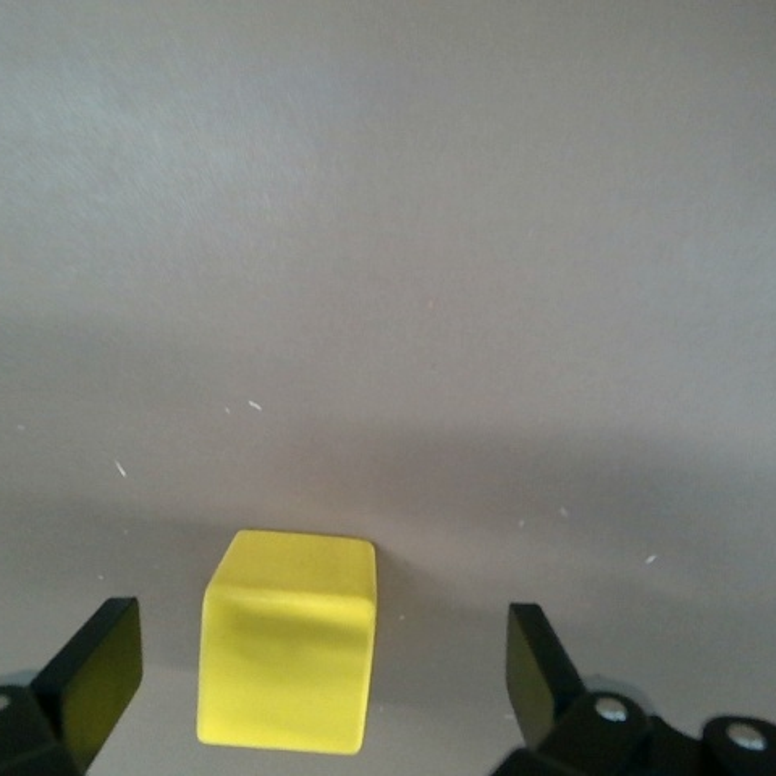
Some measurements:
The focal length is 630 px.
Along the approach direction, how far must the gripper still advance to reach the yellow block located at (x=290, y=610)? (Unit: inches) 0.7 inches
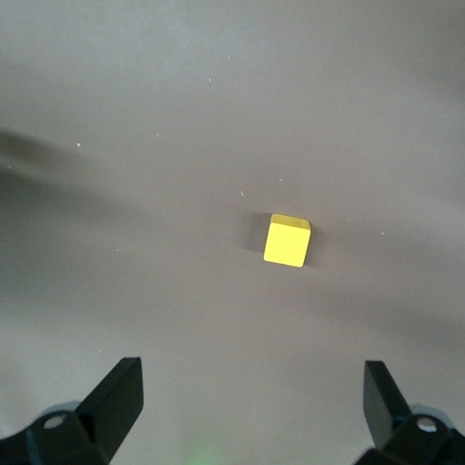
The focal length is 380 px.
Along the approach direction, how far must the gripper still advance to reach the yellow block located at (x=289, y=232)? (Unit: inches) 11.8 inches
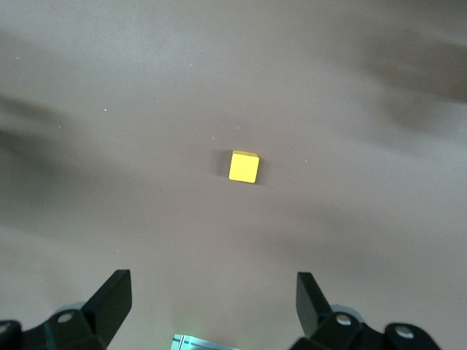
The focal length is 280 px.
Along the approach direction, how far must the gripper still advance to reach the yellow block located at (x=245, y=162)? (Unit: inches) 14.6 inches
